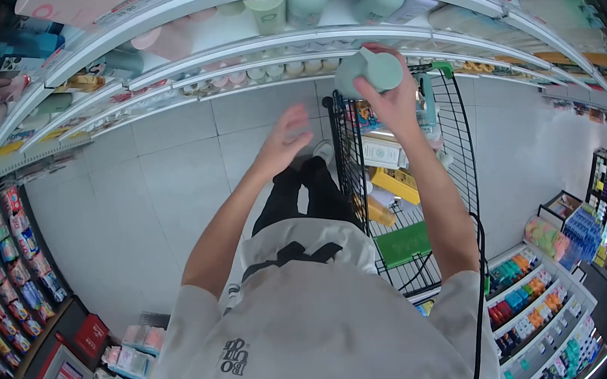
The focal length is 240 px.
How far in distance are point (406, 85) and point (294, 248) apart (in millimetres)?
389

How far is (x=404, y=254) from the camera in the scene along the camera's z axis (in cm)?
82.4

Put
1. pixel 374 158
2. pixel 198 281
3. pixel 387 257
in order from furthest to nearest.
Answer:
pixel 387 257 > pixel 374 158 > pixel 198 281

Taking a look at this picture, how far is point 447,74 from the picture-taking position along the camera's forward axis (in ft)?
1.800

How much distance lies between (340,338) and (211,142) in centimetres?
131.0

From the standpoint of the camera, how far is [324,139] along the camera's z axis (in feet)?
4.415

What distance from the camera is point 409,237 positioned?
2.884 feet

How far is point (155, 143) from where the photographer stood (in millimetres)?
1262

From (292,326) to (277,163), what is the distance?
25.4 centimetres

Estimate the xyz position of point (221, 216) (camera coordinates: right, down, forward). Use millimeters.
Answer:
(-136, 45, 371)

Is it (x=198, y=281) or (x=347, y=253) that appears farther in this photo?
(x=347, y=253)

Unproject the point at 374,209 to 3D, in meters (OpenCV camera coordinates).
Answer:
(0.278, 0.080, 0.888)

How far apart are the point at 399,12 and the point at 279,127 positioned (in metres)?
0.389

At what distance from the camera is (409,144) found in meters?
0.313

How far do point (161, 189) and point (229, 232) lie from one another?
1322mm

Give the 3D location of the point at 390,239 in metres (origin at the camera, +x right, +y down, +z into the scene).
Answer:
(0.356, 0.204, 0.894)

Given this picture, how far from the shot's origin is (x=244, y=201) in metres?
0.385

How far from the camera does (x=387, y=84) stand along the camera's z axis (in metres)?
0.267

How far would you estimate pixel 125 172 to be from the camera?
4.313 feet

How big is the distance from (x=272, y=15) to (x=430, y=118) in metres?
0.558

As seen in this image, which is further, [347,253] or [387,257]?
[387,257]

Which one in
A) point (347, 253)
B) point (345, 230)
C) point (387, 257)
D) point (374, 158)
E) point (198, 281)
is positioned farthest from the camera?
point (387, 257)

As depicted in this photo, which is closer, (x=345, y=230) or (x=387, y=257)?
(x=345, y=230)
